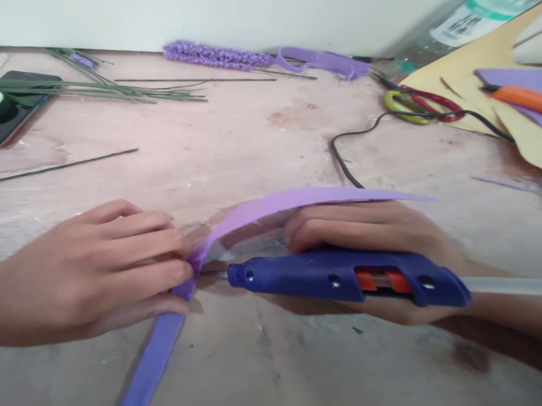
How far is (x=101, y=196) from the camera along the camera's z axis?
0.455ft

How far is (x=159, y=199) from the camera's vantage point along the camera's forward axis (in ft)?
0.537

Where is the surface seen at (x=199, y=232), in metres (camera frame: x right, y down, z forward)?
(-0.060, 0.036, 0.168)

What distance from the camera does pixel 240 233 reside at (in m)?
0.184

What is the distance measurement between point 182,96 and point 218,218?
228 millimetres

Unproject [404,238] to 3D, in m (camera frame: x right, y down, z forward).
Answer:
(0.063, 0.024, 0.145)

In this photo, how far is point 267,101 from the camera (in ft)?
0.964

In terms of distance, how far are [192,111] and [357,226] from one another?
0.242 m

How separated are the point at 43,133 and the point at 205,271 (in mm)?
263

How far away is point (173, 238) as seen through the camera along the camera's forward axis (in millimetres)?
102

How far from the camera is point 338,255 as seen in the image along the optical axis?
0.471 feet

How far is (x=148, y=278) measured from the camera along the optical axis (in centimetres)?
8.4

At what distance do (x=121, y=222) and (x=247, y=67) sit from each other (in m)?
0.376

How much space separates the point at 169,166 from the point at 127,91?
0.159m

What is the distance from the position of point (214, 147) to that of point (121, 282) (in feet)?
0.658

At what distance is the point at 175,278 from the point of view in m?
0.095

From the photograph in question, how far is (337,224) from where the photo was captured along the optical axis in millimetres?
150

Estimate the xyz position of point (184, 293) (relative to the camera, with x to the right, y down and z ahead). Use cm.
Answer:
(-6.0, 9.1, 13.7)
